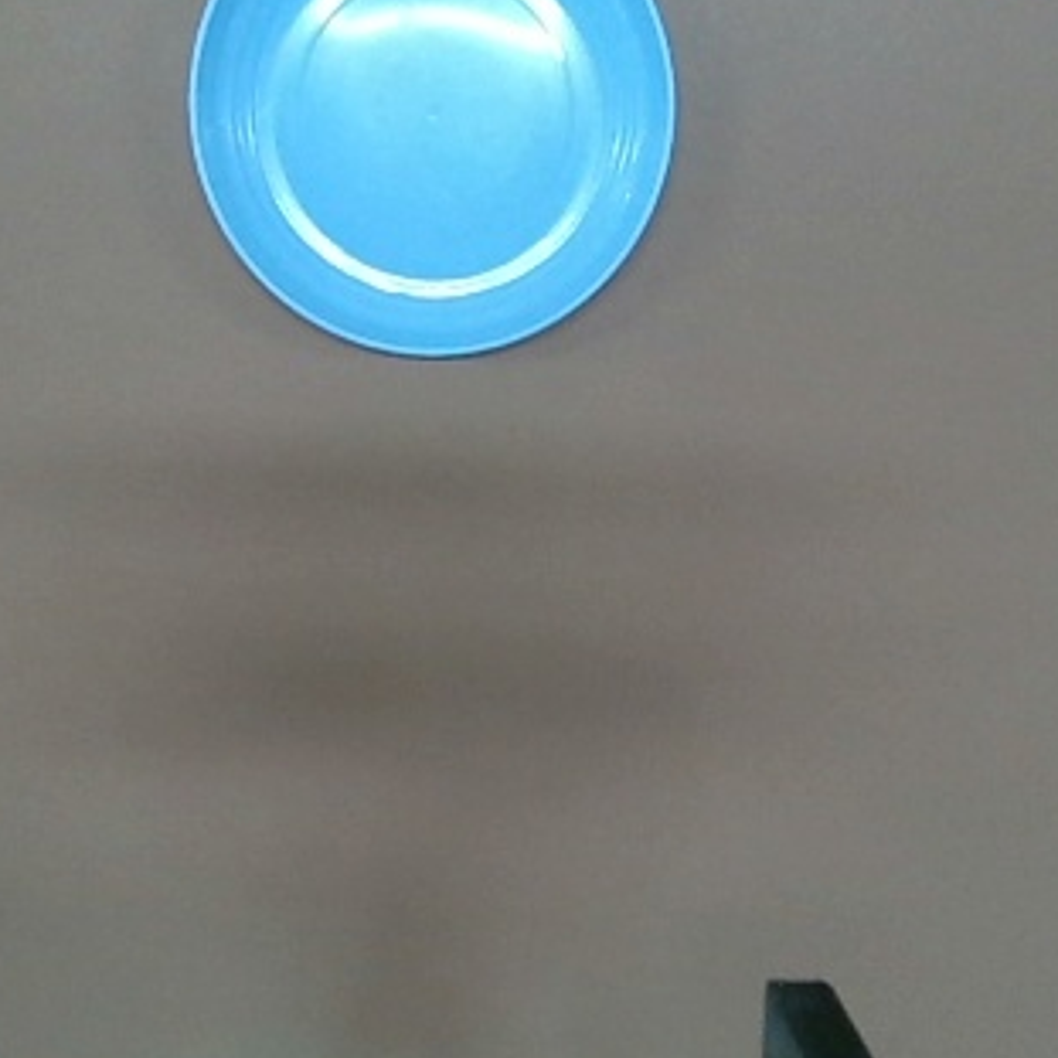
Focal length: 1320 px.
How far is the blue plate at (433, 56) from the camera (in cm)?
54.0
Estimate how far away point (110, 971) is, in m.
0.68
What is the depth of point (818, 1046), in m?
0.13
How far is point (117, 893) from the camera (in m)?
0.66
